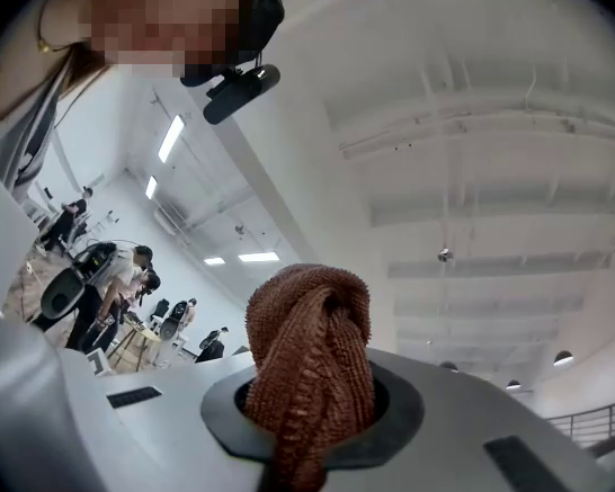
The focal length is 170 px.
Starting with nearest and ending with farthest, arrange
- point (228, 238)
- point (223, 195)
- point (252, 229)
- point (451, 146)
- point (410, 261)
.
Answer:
point (451, 146) < point (410, 261) < point (223, 195) < point (252, 229) < point (228, 238)

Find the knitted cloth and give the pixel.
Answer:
[312,350]

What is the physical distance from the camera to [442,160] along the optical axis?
65.25 inches

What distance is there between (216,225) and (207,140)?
2.731 meters

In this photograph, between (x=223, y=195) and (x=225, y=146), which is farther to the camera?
(x=223, y=195)

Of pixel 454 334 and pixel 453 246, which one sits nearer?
pixel 453 246

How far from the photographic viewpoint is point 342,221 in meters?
1.983

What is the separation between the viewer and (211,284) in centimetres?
653.3

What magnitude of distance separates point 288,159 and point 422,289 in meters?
3.757

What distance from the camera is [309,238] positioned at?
1456mm

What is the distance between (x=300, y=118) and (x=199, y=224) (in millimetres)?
5012

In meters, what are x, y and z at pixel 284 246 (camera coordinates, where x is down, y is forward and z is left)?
(-0.001, 4.283, 0.581)

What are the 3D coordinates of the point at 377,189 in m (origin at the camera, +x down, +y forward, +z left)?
(-0.850, 2.375, -1.037)

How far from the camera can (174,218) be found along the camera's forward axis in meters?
5.170

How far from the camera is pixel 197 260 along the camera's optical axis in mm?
6202

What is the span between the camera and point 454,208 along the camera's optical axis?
196.9cm

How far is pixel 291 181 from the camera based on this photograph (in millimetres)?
1312

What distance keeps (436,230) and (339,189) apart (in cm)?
176.9
